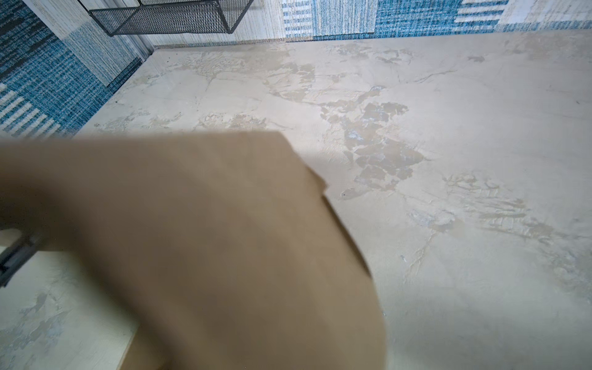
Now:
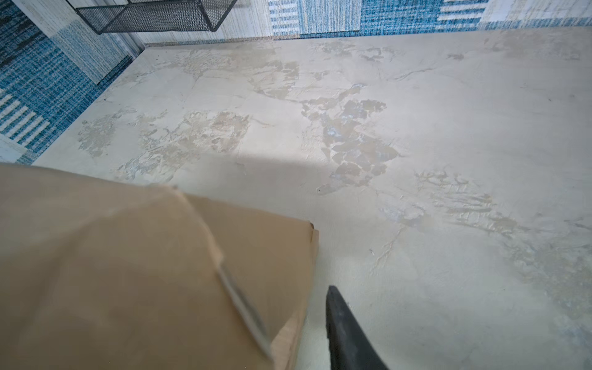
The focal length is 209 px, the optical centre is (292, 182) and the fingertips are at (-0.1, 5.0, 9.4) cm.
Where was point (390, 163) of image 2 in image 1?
[416, 167]
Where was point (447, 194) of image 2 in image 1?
[478, 198]
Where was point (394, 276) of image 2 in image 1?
[428, 283]
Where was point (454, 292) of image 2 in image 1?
[492, 300]
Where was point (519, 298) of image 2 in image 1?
[562, 306]
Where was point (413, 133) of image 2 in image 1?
[437, 137]
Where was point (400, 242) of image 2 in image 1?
[432, 248]
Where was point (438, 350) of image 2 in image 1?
[480, 361]
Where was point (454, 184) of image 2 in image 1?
[484, 189]
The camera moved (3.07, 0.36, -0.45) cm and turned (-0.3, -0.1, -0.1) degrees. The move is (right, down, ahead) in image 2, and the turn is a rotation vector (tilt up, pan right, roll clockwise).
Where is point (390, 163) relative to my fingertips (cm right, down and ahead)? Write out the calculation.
Match in image 1: (416, 167)
Lens distortion: small
Without the rotation = (416, 167) rotated by (0.3, 0.1, 0.1) degrees = (417, 166)
Shift in x = 417 − 390 = 27 px
Pixels from centre = 417 − 292 = 125 px
Depth = (focal length × move right − pixels from centre × move ahead) ÷ shift = (209 × 3.07 − 125 × (-0.45)) ÷ 27 = (641.63 − (-56.25)) ÷ 27 = 697.88 ÷ 27 = 25.8 cm
Right of the camera ≈ 12.1 cm
Down from the camera ≈ -2.1 cm
From the fingertips = (right, down, depth) − fingertips = (12.1, -2.1, 25.8) − (-0.1, 5.0, 9.4) = (12.2, -7.1, 16.4) cm
Would the fingertips close on that exact spot? no
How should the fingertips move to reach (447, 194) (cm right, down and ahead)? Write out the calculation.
Match in image 1: (478, 198)
Lens distortion: small
Without the rotation = (478, 198) rotated by (0.3, 0.1, 0.1) degrees = (479, 197)
Shift in x = 479 − 447 = 32 px
Pixels from centre = 479 − 292 = 187 px
Depth = (focal length × move right − pixels from centre × move ahead) ÷ shift = (209 × 3.07 − 187 × (-0.45)) ÷ 32 = (641.63 − (-84.15)) ÷ 32 = 725.78 ÷ 32 = 22.7 cm
Right of the camera = (x − centre x) × depth ÷ focal length = (447 − 292) × 22.7 ÷ 209 = 16.8 cm
Down from the camera = (y − centre y) × depth ÷ focal length = (194 − 182) × 22.7 ÷ 209 = 1.3 cm
From the fingertips = (right, down, depth) − fingertips = (16.8, 1.3, 22.7) − (-0.1, 5.0, 9.4) = (16.9, -3.7, 13.3) cm
Would the fingertips close on that exact spot? no
